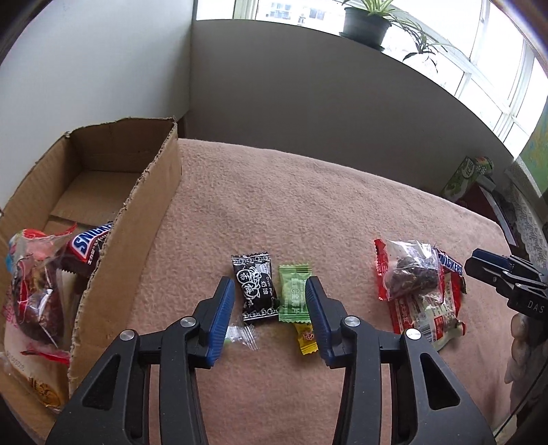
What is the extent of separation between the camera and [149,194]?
124 millimetres

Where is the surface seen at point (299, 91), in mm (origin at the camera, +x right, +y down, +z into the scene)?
(87, -407, 534)

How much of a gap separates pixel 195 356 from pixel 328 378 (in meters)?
0.097

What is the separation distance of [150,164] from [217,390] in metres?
0.148

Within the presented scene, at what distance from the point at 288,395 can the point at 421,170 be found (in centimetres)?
91.5

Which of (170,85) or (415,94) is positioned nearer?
(170,85)

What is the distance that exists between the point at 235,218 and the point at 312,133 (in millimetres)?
582

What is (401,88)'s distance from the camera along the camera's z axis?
46.1 cm

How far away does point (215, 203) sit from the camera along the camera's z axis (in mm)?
187

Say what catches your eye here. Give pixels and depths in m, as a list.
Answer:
- black candy (255, 289): 0.135 m
- green candy (294, 294): 0.138 m

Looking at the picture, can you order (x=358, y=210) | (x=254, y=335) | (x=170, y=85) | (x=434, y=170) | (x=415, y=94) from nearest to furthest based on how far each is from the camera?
(x=254, y=335), (x=358, y=210), (x=170, y=85), (x=415, y=94), (x=434, y=170)

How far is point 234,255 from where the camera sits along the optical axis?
0.158 meters

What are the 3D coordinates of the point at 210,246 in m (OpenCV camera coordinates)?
(-0.046, 0.015, 0.160)

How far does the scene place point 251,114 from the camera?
608 mm

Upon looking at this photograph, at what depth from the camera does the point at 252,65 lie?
0.476 m

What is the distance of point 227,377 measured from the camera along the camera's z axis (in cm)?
10.4

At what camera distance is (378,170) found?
727 mm

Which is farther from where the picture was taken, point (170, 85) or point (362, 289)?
point (170, 85)
